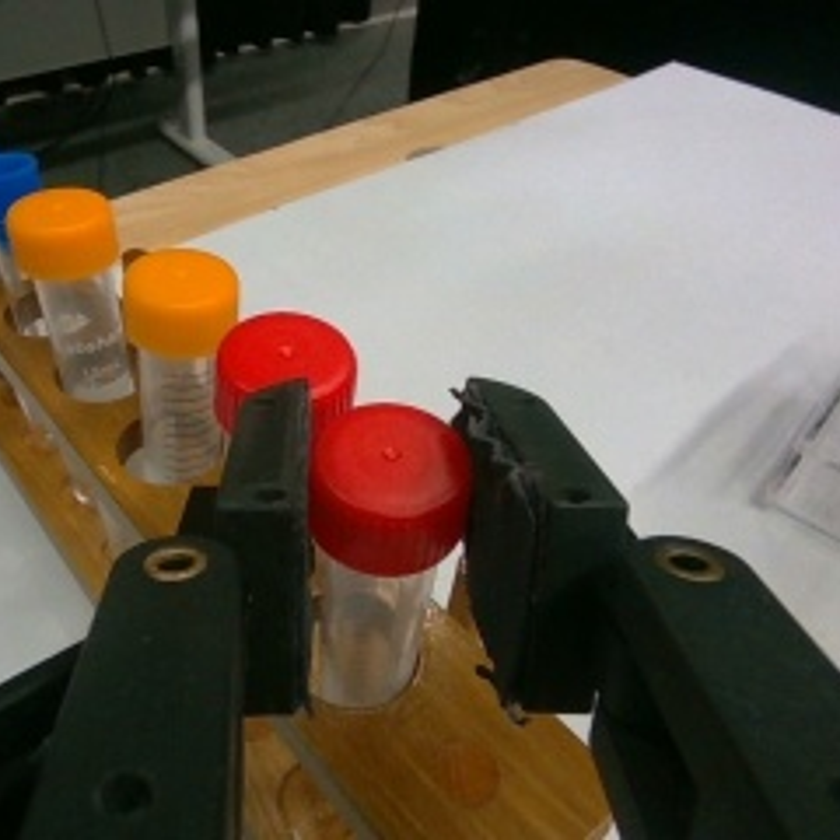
Which vertical line of a 3x3 composition grid lies farther from the orange-capped tube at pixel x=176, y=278: right or left?
A. right B. left
A.
Which side of the image, right or left, is nearer to the orange-capped tube?
A. right B. left
B.
